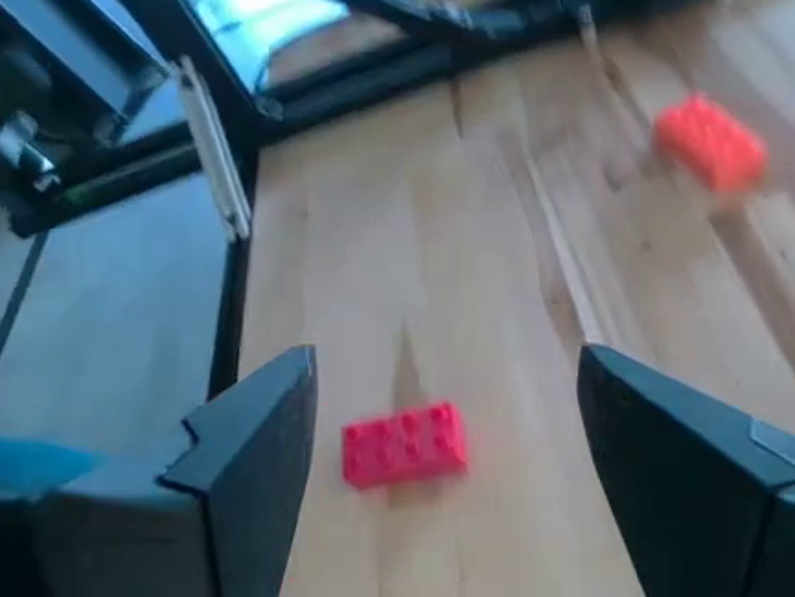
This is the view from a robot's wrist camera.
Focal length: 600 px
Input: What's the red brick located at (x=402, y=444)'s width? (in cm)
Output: 3.6
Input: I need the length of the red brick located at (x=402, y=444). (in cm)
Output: 6.6
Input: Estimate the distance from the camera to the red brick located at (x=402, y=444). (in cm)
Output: 30.9
